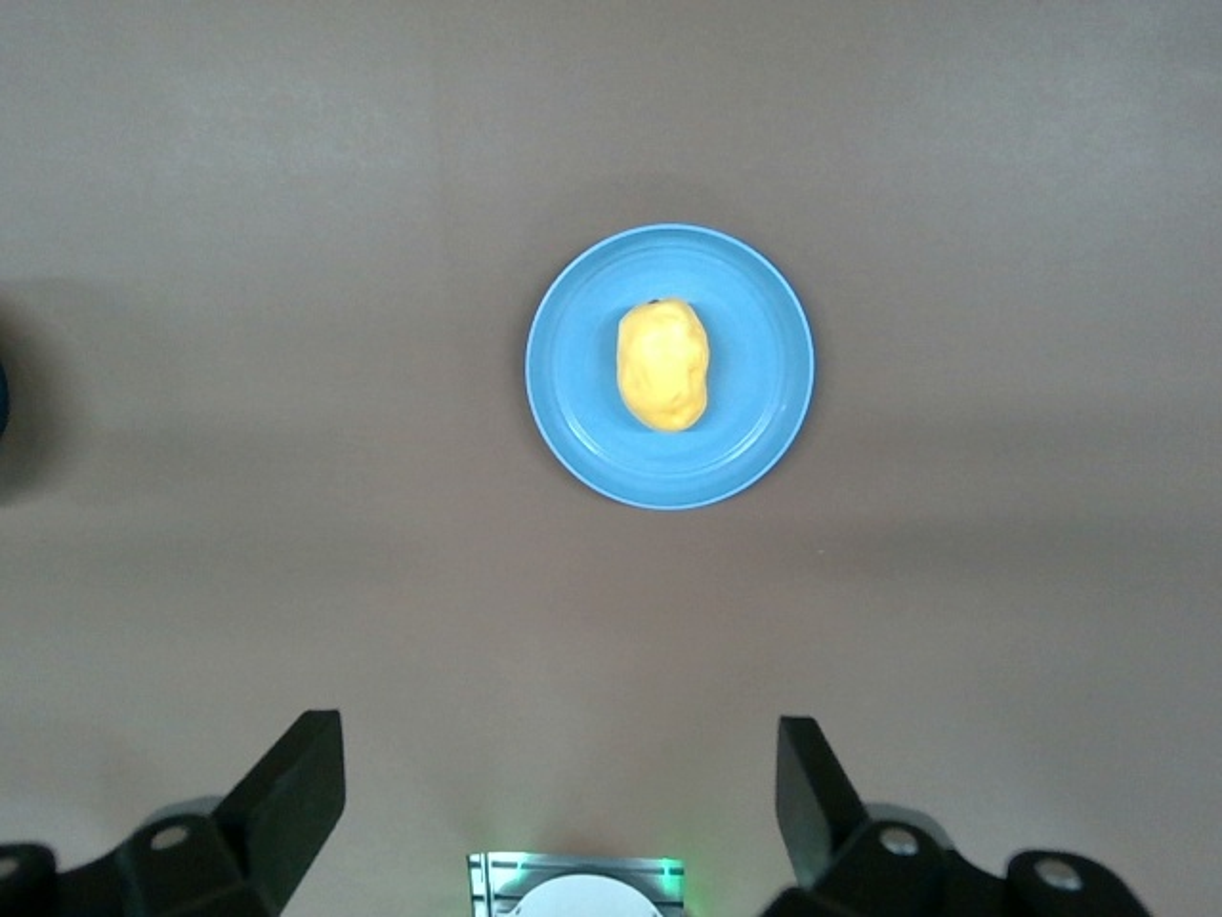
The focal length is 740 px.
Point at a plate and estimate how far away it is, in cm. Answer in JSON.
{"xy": [760, 348], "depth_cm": 52.3}
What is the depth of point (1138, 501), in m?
0.54
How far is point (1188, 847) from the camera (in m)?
0.62
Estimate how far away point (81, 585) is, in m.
0.61
